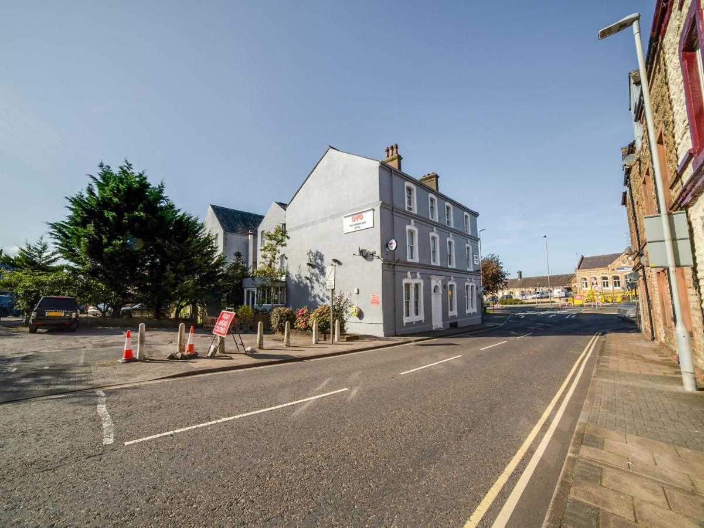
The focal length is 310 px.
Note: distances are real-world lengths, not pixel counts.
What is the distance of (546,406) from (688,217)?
547 centimetres

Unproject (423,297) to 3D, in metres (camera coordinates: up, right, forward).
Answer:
(-2.27, 4.81, 20.80)

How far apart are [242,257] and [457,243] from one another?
22005 mm

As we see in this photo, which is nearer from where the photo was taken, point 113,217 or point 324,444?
point 324,444

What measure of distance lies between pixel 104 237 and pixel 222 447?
74.3 ft

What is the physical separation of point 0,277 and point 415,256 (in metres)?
27.8

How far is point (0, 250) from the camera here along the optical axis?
2827cm

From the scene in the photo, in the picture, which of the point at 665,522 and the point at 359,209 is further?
the point at 359,209

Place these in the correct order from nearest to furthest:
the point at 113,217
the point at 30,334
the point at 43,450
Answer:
the point at 43,450, the point at 30,334, the point at 113,217

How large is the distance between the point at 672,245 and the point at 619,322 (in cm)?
2805

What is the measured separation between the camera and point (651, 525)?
2.66m

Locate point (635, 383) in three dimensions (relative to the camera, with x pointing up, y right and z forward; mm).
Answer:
(-2865, 6801, 7426)

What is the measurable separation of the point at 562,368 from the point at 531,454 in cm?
677

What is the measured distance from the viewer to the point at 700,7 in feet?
17.7

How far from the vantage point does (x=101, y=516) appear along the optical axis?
111 inches

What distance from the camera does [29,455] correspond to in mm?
3938

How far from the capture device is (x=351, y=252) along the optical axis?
63.2ft

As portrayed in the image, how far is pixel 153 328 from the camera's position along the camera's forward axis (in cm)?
2053

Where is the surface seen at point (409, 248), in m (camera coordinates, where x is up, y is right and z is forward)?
(1.02, 3.77, 20.27)

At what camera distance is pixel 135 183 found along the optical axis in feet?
72.5

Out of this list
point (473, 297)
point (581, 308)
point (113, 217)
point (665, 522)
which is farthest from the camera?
point (581, 308)

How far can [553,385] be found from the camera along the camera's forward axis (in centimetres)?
755
